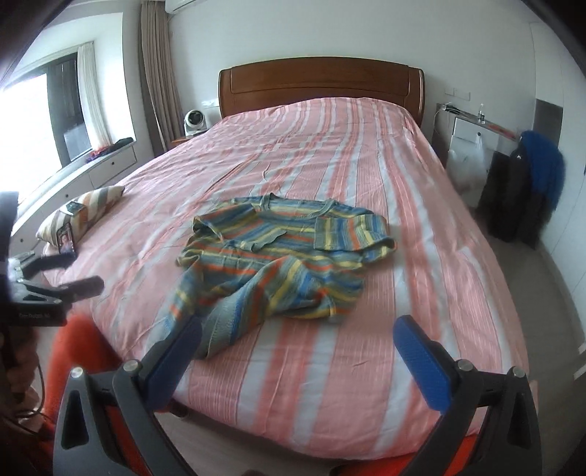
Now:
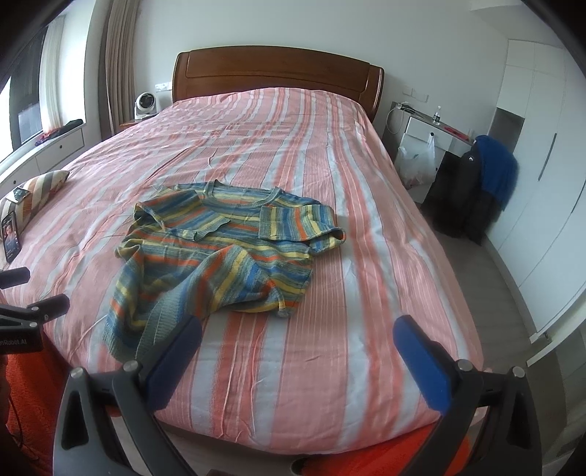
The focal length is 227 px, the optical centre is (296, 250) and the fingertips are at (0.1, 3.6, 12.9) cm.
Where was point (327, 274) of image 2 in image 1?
[378, 282]
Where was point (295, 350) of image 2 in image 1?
[343, 355]
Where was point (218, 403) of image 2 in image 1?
[264, 402]
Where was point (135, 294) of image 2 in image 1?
[194, 300]
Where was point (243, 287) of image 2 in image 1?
[296, 294]
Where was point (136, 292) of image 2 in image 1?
[195, 298]
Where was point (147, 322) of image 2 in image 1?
[204, 325]
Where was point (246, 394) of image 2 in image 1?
[292, 395]
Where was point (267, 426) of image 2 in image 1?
[309, 426]
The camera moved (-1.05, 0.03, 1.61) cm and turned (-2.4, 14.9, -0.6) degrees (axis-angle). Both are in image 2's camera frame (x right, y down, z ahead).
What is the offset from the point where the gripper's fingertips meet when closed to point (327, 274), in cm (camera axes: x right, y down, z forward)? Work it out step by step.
In image 1: (378, 282)
Lens distortion: too large to triangulate
Depth by eye ≈ 37.5 cm
Right of the camera = (x - centre x) · depth / focal length = (327 - 296) · 37.5 / 227 = 5.1 cm
Down from the camera = (y - centre y) · depth / focal length = (274 - 250) · 37.5 / 227 = 4.0 cm
Offset = (right, down, depth) - fingertips = (5.1, 4.0, 37.5) - (0.1, 3.6, 12.9) = (5.0, 0.4, 24.6) cm
Between the fingers? no
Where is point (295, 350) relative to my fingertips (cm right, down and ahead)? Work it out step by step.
In image 1: (343, 355)
Lens distortion: too large to triangulate
Depth by eye ≈ 27.1 cm
Right of the camera ≈ -0.2 cm
Down from the camera ≈ 12.8 cm
Offset = (right, down, depth) - fingertips = (-0.2, 12.8, 27.1) - (0.1, 3.6, 12.9) = (-0.3, 9.2, 14.2) cm
Between the fingers? no
